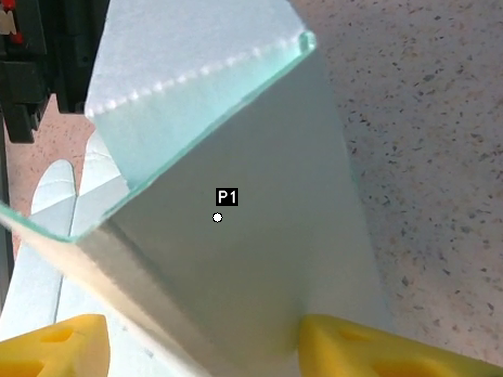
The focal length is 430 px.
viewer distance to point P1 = 3 in
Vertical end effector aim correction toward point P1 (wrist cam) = Up
